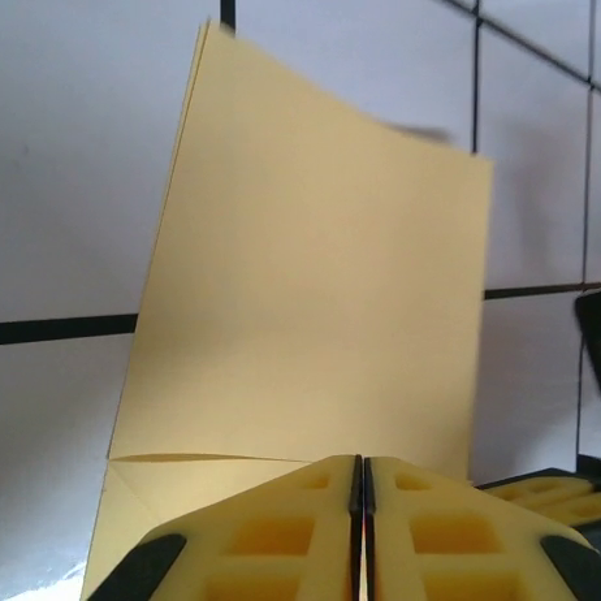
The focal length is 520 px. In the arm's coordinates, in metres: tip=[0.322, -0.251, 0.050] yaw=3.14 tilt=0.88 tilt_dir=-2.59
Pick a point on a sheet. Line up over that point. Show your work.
Sheet: pixel (320, 289)
Going straight down, the gripper lands at: (237, 429)
Offset right in the image ≈ 0.026 m
Offset up in the image ≈ 0.033 m
Image right, in the arm's axes = (cos(yaw), sin(yaw)) = (cos(3.14), sin(3.14)) = (-1.000, 0.002)
Image up, in the arm's axes = (-sin(yaw), cos(yaw)) = (-0.002, -1.000)
Move = offset right * image right + offset up * image up = 0.026 * (-1.000, 0.002) + 0.033 * (-0.002, -1.000) = (-0.026, -0.033) m
Goal = tip + move = (0.322, -0.251) + (-0.026, -0.033) = (0.296, -0.284) m
Length of the move = sqrt((-0.026)^2 + (-0.033)^2) = 0.042 m
Lined up before the move (within 0.02 m)? 0.042 >= 0.02, so no
